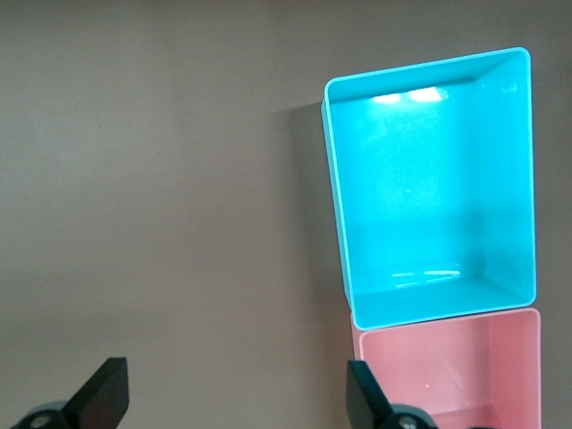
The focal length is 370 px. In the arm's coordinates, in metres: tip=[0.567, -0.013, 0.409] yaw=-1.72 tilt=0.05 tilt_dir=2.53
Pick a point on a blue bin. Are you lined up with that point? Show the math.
Blue bin: at (437, 308)
Going straight down, the gripper lands at: (261, 230)
Gap right in the image ≈ 0.235 m
Gap up in the image ≈ -0.094 m
Image right, in the arm's axes = (cos(yaw), sin(yaw)) = (cos(-1.72), sin(-1.72)) = (-0.149, -0.989)
Image up, in the arm's axes = (-sin(yaw), cos(yaw)) = (0.989, -0.149)
Move = gap right * image right + gap up * image up = 0.235 * (-0.149, -0.989) + (-0.094) * (0.989, -0.149) = (-0.128, -0.218) m
Goal = tip + move = (0.567, -0.013) + (-0.128, -0.218) = (0.439, -0.231) m
Distance to move = sqrt((-0.128)^2 + (-0.218)^2) = 0.253 m
Lined up (within 0.02 m)? 0.253 >= 0.02, so no
